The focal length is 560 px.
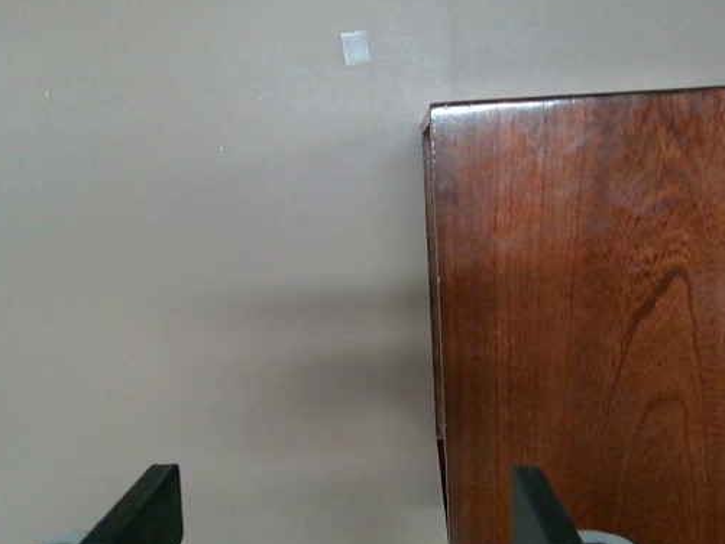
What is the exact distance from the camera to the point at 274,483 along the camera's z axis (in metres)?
0.632

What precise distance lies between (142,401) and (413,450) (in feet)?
0.992

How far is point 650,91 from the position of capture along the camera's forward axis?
0.340 m

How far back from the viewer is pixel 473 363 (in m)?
0.378

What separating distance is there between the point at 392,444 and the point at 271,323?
18.8cm

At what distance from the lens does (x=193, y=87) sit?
22.05 inches

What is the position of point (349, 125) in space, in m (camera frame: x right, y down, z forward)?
(-0.013, -0.146, 0.557)

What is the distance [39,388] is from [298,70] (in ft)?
1.467

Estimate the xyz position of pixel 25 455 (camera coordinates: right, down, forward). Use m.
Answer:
(-0.382, 0.207, 0.645)

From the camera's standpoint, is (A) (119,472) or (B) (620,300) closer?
(B) (620,300)

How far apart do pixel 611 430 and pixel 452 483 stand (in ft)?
0.384

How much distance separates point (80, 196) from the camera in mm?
587

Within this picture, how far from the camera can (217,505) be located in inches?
25.23

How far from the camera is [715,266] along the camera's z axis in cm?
35.6

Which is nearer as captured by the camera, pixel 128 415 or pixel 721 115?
pixel 721 115

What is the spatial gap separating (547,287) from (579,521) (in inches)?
6.90

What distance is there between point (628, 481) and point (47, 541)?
641 millimetres

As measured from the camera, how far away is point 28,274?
606mm

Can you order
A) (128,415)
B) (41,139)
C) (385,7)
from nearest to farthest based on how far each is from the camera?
1. (385,7)
2. (41,139)
3. (128,415)

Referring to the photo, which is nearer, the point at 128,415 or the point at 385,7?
the point at 385,7

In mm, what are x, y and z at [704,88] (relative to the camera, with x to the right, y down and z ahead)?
(211, -113, 336)

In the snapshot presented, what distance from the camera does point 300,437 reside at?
2.033ft

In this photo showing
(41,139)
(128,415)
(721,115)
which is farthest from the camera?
(128,415)
